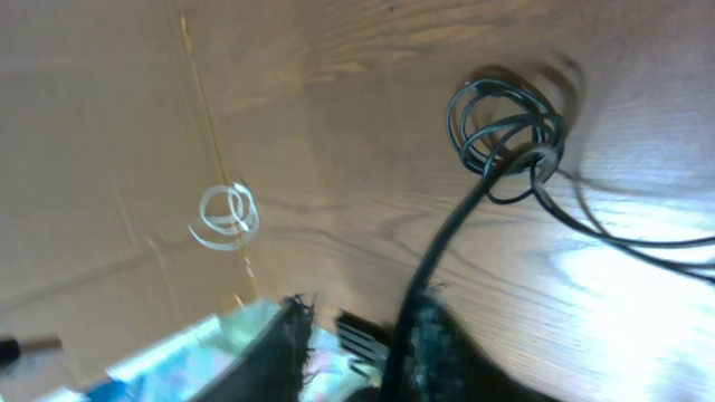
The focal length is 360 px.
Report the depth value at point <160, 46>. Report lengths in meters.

0.754 meters, roughly.

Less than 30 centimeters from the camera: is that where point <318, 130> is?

Nope.

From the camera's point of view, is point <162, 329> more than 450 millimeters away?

Yep.

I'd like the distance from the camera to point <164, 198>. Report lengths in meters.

Approximately 0.775 meters.

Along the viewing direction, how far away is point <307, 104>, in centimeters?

Looks like 54.4 centimeters.

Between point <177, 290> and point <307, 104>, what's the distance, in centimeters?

Close to 53.8 centimeters.

